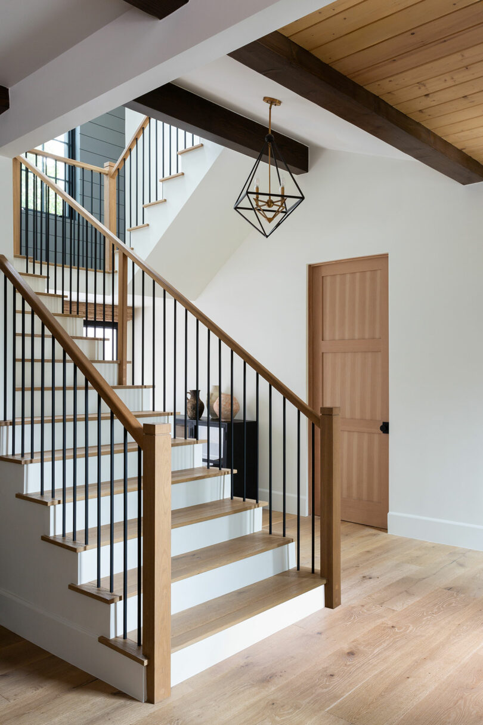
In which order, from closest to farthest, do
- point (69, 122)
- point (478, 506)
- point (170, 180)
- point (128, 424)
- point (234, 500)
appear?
point (128, 424), point (69, 122), point (234, 500), point (478, 506), point (170, 180)

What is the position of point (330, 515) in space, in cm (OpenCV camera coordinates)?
(48, 82, 320)

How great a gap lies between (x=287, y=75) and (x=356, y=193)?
2359mm

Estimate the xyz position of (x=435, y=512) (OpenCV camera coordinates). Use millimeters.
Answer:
(1436, 1112, 4414)

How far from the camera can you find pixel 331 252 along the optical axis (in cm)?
505

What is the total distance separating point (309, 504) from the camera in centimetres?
529

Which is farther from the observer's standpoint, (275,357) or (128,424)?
(275,357)

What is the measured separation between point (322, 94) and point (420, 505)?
303 centimetres

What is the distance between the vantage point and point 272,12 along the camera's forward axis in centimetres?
198

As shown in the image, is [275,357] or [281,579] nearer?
[281,579]

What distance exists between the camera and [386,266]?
478 cm

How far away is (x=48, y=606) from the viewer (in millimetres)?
2756

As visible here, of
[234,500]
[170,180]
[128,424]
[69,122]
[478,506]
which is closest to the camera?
[128,424]

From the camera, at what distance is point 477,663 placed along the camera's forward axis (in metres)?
2.62

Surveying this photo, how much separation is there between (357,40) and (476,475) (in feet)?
9.83

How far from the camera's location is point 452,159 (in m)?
3.67

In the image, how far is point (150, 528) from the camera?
2.31m

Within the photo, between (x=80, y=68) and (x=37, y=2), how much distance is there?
35 cm

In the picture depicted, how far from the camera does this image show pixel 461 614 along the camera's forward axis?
3.13 m

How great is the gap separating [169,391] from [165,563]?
424 cm

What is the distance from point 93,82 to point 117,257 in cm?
326

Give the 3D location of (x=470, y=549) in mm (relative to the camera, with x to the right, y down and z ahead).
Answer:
(1624, 1325, 4234)
